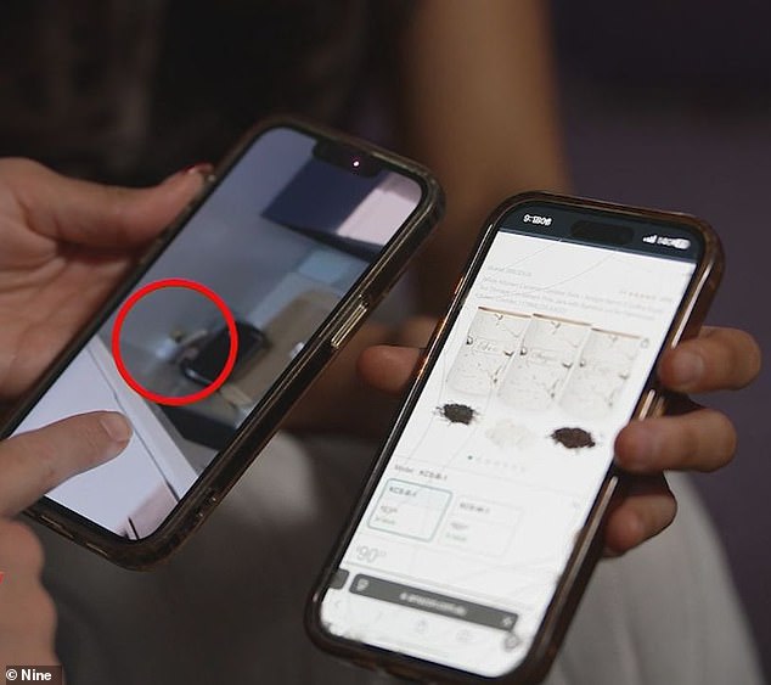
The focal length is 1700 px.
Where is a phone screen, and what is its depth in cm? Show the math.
Pixel: (508, 437)
Opposite edges: (399, 652), (622, 218)
Size in the image = sqrt((622 - 399)^2 + (652 - 218)^2) = 488 px
Actual size ≈ 14.0 cm
Distance from the camera = focal length * actual size / size in the image = 1700 * 14.0 / 488 = 48.8 cm
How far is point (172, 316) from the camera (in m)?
0.562
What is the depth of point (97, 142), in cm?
72.1
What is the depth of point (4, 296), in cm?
61.0
